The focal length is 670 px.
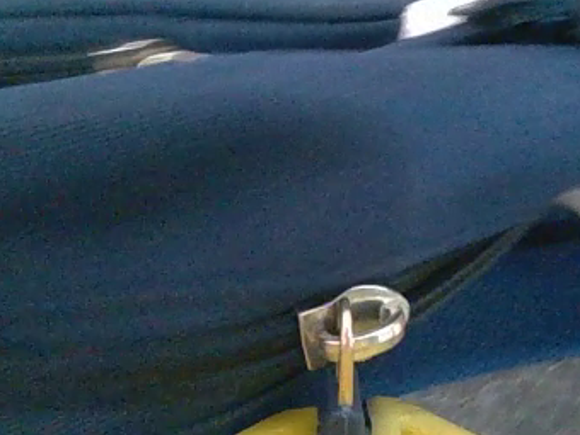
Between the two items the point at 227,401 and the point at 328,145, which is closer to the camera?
the point at 328,145

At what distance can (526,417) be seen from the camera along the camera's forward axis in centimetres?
24.7

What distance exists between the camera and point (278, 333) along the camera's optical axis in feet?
0.288

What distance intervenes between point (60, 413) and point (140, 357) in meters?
0.015

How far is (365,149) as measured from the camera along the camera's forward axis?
75mm

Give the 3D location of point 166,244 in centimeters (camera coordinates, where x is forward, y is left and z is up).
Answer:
(7.9, 1.4, -0.3)

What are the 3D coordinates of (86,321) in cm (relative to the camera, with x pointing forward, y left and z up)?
(8.3, 2.4, -1.2)

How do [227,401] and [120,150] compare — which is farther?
[227,401]

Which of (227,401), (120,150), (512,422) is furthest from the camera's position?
(512,422)

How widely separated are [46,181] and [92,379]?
29 millimetres

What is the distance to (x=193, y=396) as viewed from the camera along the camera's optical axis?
0.094 metres

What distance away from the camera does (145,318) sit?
0.273ft

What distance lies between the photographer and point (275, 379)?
0.094 meters

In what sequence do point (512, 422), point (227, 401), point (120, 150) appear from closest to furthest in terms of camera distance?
point (120, 150) → point (227, 401) → point (512, 422)

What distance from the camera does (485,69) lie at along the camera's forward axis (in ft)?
0.256

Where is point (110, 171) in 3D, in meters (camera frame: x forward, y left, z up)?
(0.074, 0.019, 0.005)

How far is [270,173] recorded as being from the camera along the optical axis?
0.077 metres

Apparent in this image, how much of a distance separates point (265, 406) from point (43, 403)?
29 millimetres

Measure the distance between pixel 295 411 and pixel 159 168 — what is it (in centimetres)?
3.7

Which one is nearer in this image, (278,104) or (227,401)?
(278,104)

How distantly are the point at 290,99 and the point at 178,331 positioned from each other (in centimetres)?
3.2

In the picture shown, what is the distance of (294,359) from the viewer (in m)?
0.092
